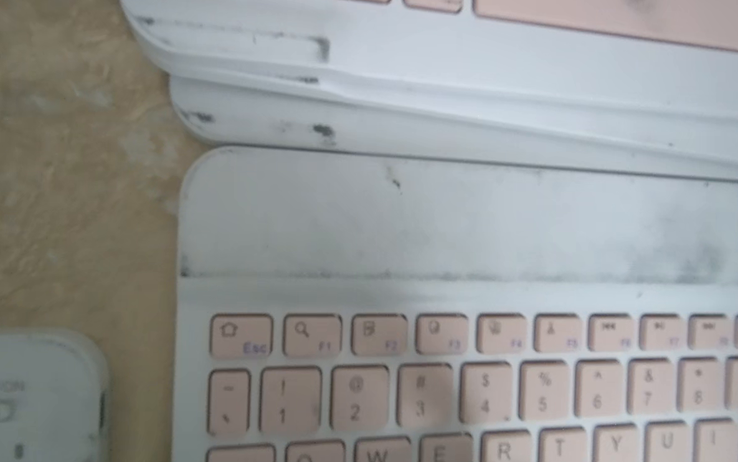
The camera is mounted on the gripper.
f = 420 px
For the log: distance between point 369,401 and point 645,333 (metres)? Approximately 0.08 m.
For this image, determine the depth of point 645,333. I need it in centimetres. Approximately 12 cm.
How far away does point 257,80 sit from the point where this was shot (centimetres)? Approximately 8 cm.
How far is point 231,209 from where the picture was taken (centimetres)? Approximately 9 cm.
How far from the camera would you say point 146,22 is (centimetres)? Approximately 8 cm.
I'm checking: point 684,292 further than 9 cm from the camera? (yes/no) Yes.
